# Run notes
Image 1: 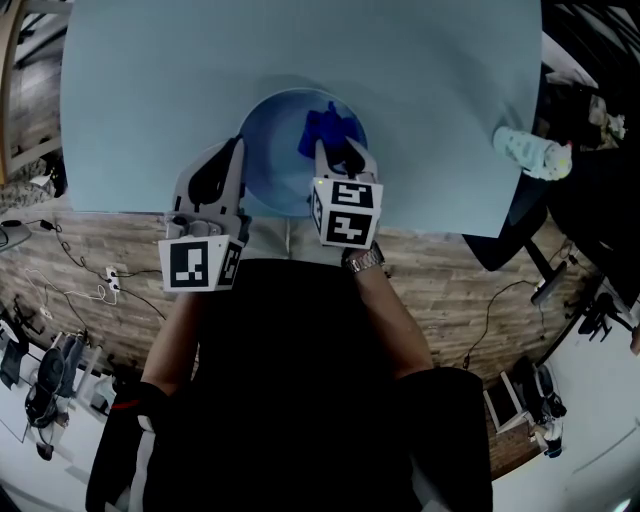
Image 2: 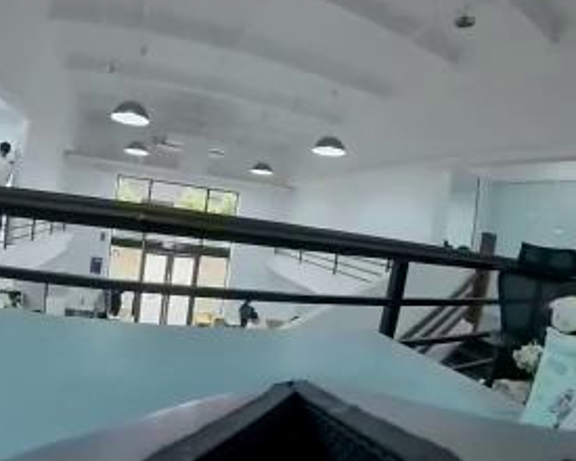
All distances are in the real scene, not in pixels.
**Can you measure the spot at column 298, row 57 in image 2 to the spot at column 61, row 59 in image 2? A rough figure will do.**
413 centimetres

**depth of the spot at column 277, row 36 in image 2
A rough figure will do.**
423 centimetres

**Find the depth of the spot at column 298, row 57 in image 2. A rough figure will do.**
469 centimetres

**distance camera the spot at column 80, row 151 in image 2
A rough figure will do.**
589 centimetres

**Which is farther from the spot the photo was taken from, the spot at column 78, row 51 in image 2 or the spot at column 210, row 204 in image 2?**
the spot at column 210, row 204 in image 2

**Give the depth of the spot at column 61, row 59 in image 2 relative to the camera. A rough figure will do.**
418 centimetres

